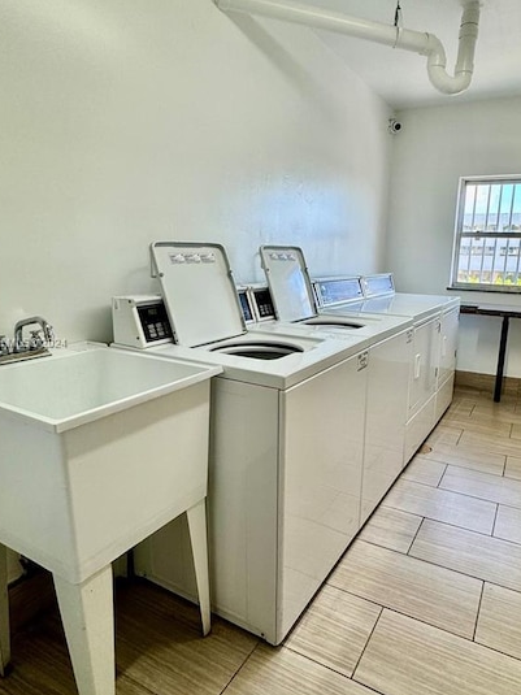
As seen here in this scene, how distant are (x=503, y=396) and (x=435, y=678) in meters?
3.13

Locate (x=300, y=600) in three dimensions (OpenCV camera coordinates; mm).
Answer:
(151, 874, 1455)

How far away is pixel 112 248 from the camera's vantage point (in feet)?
5.51

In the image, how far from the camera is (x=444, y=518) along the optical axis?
1.97 meters

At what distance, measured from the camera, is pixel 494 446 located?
8.95ft

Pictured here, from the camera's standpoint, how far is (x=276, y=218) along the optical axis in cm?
252

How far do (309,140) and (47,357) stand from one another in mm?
2179

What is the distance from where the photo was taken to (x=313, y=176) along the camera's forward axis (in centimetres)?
284

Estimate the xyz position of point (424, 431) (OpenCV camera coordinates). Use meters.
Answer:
(1.12, 0.57, 2.73)

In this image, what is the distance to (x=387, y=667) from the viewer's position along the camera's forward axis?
1.27 meters

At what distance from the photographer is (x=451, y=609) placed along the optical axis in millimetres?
1462

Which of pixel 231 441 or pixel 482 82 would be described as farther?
pixel 482 82

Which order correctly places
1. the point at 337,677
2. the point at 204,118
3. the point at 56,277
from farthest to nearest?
the point at 204,118, the point at 56,277, the point at 337,677

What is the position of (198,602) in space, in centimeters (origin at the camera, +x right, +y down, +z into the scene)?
(-20, 89, 153)

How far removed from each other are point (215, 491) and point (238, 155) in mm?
1656

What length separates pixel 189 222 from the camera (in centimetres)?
197

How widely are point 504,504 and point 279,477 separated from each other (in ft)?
5.03

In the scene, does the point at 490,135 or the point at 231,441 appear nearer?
the point at 231,441

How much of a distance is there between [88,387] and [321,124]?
2360 millimetres

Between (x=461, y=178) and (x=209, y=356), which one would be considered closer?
(x=209, y=356)

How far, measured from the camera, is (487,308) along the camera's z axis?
141 inches

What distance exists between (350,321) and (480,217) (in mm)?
2518

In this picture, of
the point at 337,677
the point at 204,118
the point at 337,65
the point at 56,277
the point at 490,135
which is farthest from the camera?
the point at 490,135
